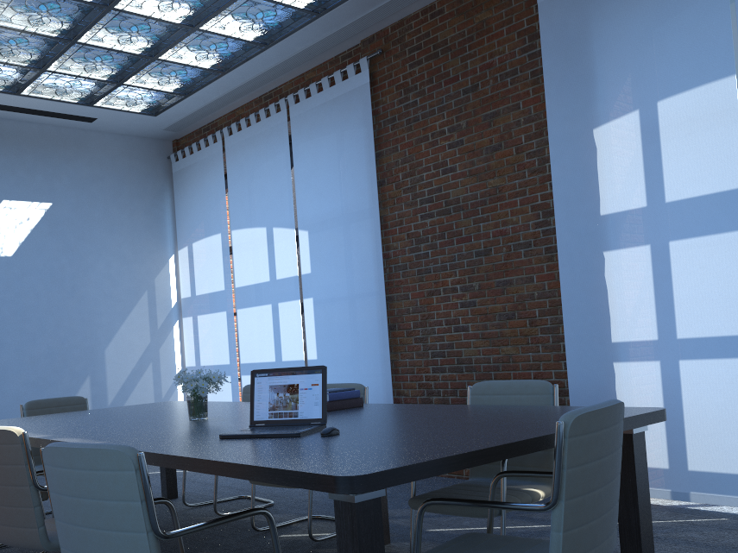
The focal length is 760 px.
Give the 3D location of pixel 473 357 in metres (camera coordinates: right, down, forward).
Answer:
(0.85, 0.66, 6.22)

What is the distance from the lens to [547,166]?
18.8 feet

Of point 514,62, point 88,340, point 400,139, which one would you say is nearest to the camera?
point 514,62

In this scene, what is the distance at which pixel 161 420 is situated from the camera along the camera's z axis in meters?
4.46

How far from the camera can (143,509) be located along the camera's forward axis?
7.27 feet

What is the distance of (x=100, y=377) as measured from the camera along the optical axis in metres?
8.93

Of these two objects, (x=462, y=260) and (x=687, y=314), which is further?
(x=462, y=260)

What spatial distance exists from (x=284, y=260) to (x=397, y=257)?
162 centimetres

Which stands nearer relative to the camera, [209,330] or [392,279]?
[392,279]

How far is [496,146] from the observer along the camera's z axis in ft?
19.9

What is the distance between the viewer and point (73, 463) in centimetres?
235

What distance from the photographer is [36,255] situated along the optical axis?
28.3 ft

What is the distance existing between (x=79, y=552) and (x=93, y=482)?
292mm

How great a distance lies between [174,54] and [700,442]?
219 inches

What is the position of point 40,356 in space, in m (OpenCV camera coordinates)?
(-3.72, 0.90, 8.50)

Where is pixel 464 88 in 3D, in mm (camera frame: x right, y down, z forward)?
(772, -1517, 6330)

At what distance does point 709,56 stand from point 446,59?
2.24m

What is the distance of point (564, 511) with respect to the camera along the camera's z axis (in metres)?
2.28

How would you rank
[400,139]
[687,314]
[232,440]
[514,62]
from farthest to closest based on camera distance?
[400,139] > [514,62] > [687,314] > [232,440]

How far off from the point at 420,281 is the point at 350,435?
3710 millimetres

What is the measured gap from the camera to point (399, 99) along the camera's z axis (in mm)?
6887

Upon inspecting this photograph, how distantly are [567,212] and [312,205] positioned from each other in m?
2.93
